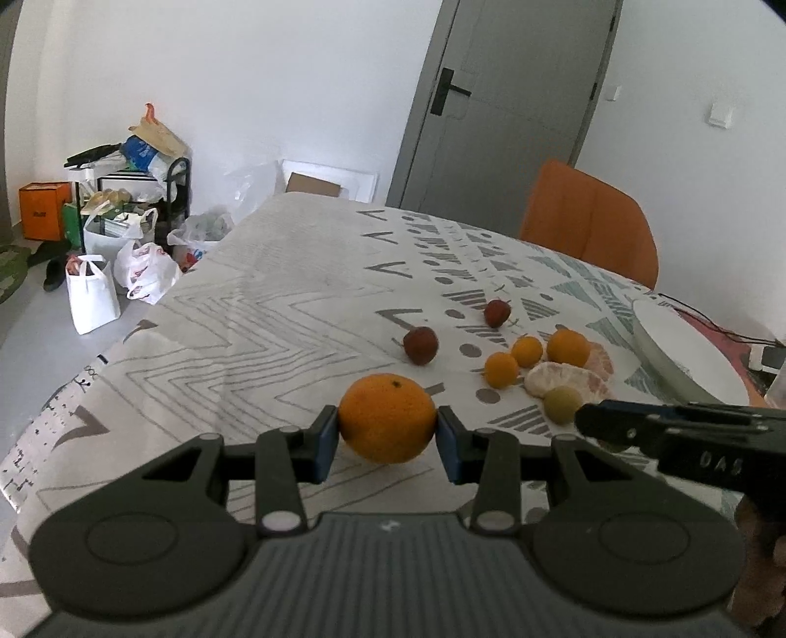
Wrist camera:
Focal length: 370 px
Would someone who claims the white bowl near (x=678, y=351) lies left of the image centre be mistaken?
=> yes
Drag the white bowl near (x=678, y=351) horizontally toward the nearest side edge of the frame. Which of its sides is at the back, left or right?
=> left
